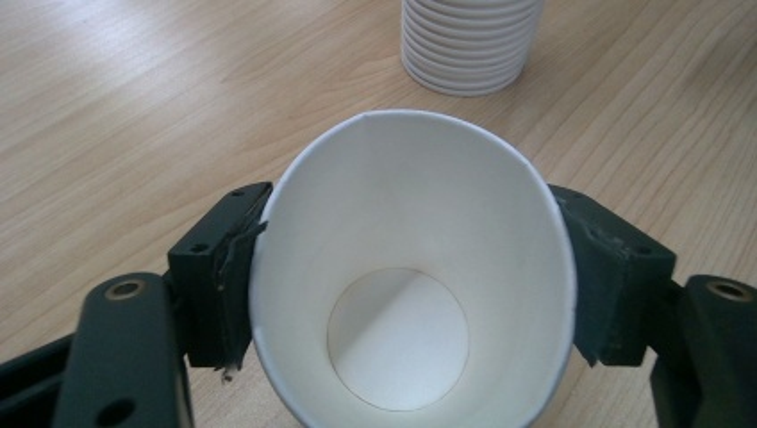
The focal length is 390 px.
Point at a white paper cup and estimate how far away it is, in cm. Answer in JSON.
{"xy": [413, 282], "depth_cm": 14.0}
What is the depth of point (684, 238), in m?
0.164
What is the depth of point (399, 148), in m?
0.101
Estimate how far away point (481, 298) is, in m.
0.116
